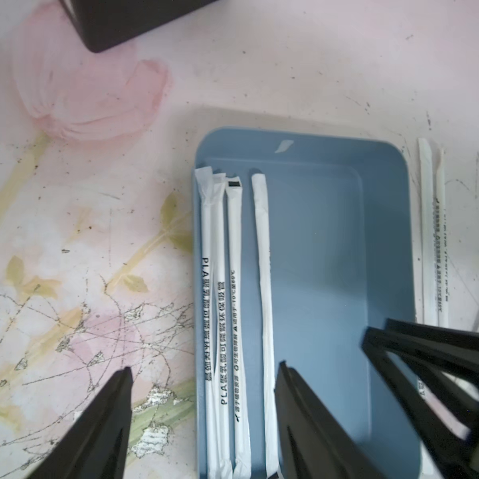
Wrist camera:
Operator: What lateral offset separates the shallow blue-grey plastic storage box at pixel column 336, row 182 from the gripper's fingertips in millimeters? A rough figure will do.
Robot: 123 right
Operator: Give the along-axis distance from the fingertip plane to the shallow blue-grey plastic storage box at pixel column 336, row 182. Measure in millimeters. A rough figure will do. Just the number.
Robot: 183
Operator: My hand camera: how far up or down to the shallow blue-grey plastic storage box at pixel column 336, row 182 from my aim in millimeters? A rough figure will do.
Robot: 16 up
